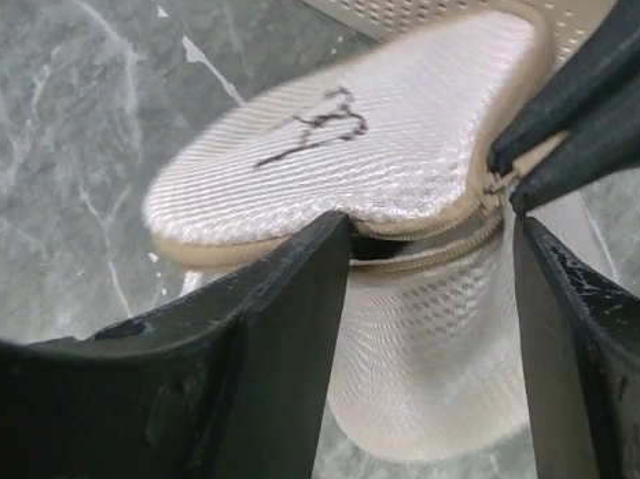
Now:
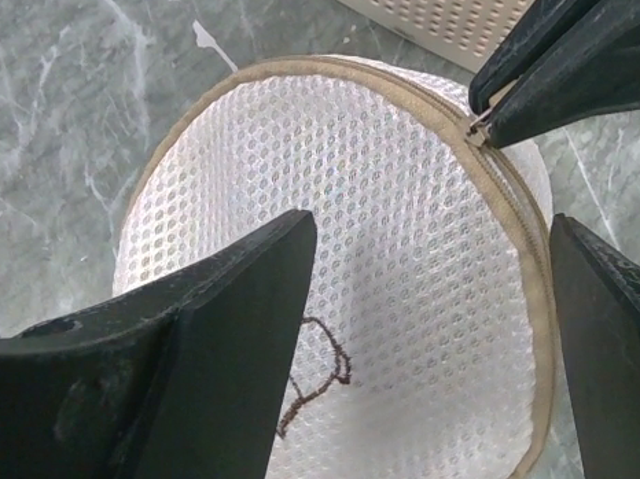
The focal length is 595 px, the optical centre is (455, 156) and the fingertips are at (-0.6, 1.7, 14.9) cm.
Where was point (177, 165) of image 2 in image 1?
[183, 178]
